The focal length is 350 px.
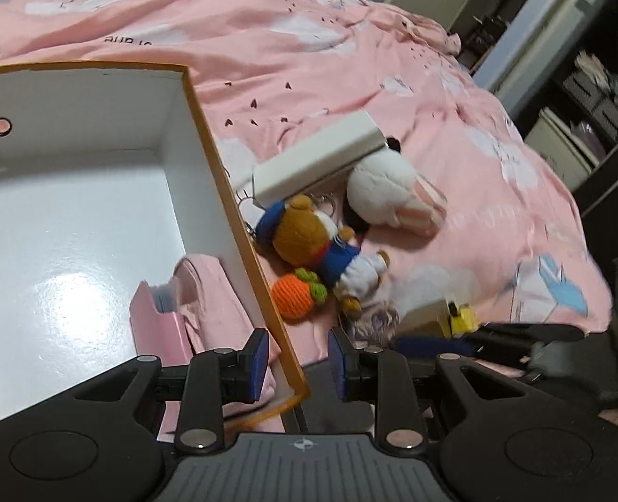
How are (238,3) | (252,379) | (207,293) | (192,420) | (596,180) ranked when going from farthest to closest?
(596,180), (238,3), (207,293), (252,379), (192,420)

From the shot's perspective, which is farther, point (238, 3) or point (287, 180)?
point (238, 3)

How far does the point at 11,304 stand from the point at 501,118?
1.06 meters

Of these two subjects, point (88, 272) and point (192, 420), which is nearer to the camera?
point (192, 420)

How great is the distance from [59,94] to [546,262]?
1.693 feet

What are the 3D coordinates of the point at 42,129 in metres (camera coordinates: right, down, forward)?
(-0.260, -0.119, 0.253)

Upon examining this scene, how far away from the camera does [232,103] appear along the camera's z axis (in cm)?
47.5

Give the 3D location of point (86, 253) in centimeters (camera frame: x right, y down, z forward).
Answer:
(-19.7, 0.2, 26.6)

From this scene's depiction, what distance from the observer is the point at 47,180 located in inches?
10.77

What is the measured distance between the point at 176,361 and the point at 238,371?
0.379 feet

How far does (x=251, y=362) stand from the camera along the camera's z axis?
0.351 feet

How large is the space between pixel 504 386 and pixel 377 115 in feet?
1.58

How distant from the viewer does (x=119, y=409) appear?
0.205 ft

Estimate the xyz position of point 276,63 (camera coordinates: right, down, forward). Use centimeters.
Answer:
(-5.6, -31.9, 53.6)

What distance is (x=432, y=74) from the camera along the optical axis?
2.918 feet

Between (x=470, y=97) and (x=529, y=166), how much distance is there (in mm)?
465

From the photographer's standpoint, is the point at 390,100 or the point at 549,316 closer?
the point at 549,316

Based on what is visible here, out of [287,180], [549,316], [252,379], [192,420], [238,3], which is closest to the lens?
[192,420]

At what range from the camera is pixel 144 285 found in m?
0.22

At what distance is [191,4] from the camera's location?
1.664 ft

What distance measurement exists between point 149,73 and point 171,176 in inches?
4.30

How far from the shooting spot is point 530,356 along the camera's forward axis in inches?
6.96

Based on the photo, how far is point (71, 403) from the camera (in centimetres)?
6.0
